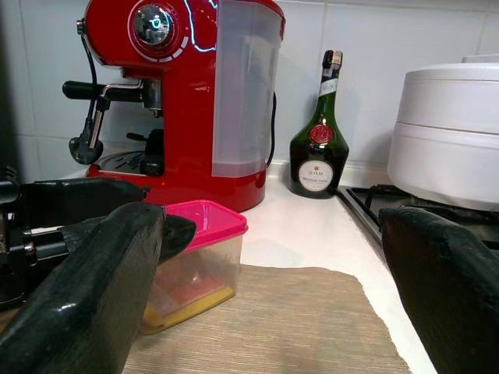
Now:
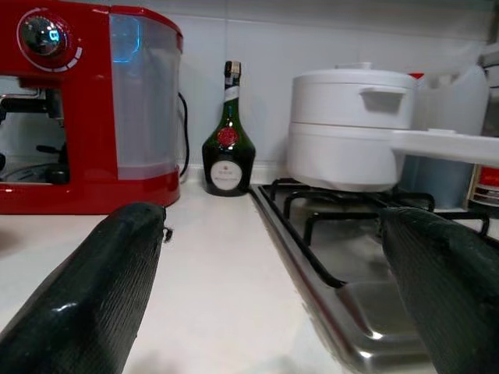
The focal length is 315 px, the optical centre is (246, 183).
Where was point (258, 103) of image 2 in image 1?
[352, 97]
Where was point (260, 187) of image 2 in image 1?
[348, 190]
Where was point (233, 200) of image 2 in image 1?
[320, 202]
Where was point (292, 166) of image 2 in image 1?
[396, 172]
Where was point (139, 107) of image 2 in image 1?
[238, 100]
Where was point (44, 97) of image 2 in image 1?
[141, 87]
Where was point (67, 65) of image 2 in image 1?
[172, 55]
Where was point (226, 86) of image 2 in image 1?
[324, 79]
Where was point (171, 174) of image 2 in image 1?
[260, 172]
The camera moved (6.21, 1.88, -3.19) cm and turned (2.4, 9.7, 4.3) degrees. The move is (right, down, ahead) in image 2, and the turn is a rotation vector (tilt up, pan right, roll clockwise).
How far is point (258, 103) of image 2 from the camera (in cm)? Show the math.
In image 1: (352, 97)
Lens distortion: small
Corrected for the turn = (352, 97) rotated by (-2.4, -9.7, -4.3) degrees = (289, 109)
Parallax in x = 289 − 258 = 31 px
Pixels from centre = 289 − 246 = 43 px
Depth = (focal length × move right − pixels from centre × move ahead) / parallax = (315 × 6.21 − 43 × (-3.19)) / 31 = (1956.15 − (-137.17)) / 31 = 2093.32 / 31 = 67.5 cm
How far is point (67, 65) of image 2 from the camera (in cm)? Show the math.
In image 1: (172, 55)
Lens distortion: small
Corrected for the turn = (172, 55) rotated by (-2.4, -9.7, -4.3) degrees = (105, 71)
Parallax in x = 105 − 67 = 38 px
Pixels from centre = 105 − 246 = -141 px
Depth = (focal length × move right − pixels from centre × move ahead) / parallax = (315 × 6.21 − (-141) × (-3.19)) / 38 = (1956.15 − 449.79) / 38 = 1506.36 / 38 = 39.6 cm
